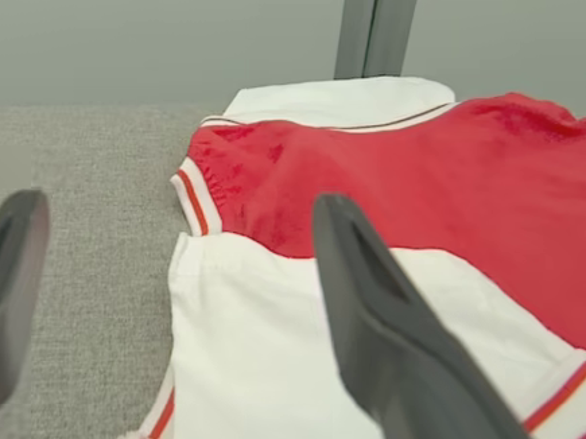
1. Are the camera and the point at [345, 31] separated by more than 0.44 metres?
Yep.
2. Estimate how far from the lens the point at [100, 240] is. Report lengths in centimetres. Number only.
27.9
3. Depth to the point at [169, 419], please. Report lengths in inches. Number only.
7.9
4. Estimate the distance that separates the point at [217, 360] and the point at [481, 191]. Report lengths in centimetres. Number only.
17.3
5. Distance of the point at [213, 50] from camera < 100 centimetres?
Yep.
